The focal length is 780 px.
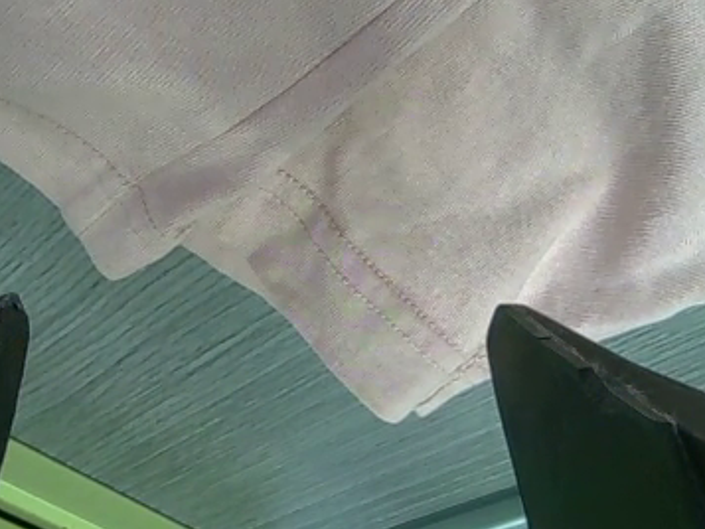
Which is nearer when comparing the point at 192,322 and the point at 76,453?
the point at 192,322

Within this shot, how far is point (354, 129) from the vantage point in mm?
166

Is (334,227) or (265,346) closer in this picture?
(334,227)

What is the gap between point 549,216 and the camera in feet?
0.599

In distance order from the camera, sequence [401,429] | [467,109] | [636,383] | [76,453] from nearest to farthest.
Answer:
[636,383], [467,109], [401,429], [76,453]

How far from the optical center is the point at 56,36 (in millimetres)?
149

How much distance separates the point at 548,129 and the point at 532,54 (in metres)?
0.019

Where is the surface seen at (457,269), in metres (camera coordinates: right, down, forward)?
(0.025, 0.001, 0.193)

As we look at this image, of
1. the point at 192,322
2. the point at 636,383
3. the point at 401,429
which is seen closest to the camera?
the point at 636,383

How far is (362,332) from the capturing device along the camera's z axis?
192 millimetres

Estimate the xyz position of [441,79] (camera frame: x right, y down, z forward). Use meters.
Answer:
(0.018, -0.037, 0.156)

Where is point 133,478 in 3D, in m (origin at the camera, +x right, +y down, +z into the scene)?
(-0.082, 0.080, 0.287)

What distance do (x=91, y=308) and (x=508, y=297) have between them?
0.371ft

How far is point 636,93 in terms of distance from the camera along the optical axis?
15.8 centimetres

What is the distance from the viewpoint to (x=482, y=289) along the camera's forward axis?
0.198m

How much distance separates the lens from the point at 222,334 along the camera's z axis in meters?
0.220

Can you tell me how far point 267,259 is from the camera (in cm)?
18.8

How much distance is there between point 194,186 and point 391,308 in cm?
5.7

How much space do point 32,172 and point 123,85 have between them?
36 mm

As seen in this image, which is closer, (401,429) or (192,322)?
(192,322)

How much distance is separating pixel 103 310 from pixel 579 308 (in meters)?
0.128

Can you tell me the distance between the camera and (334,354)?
0.193 metres

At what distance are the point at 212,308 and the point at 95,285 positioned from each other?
3.2cm
